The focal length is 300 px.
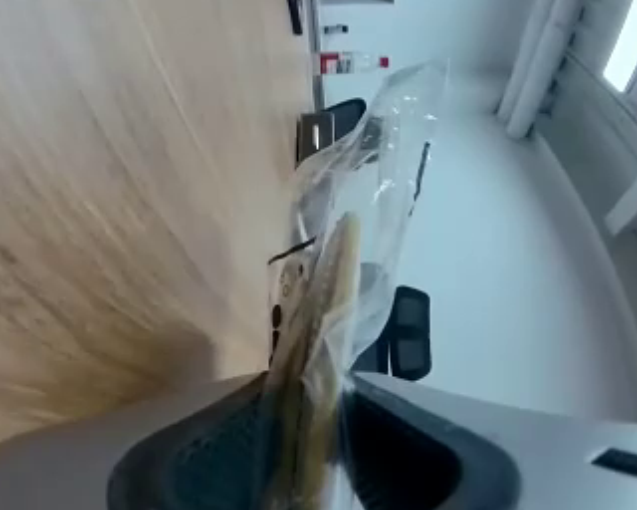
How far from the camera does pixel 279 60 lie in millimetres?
362

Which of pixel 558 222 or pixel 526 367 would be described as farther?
pixel 558 222

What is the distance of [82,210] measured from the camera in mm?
72

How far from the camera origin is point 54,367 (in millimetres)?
62

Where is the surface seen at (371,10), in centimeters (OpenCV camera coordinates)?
(48.0, -207.2, 210.1)

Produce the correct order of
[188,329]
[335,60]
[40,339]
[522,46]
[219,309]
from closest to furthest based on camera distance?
[40,339] < [188,329] < [219,309] < [335,60] < [522,46]

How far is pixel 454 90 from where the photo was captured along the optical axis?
242.7 centimetres

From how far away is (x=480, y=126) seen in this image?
2405 millimetres

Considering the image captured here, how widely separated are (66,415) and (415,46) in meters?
3.132

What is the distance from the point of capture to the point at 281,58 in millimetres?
370

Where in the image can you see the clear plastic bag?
(387, 128)

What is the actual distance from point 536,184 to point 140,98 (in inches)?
104.09

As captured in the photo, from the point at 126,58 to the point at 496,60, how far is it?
3402mm

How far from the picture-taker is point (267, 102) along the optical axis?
0.300 m

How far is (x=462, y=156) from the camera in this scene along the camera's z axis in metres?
2.201

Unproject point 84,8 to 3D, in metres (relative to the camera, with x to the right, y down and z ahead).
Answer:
(-0.068, -0.071, 0.056)

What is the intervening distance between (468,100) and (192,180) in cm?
309.8

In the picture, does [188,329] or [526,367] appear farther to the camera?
[526,367]
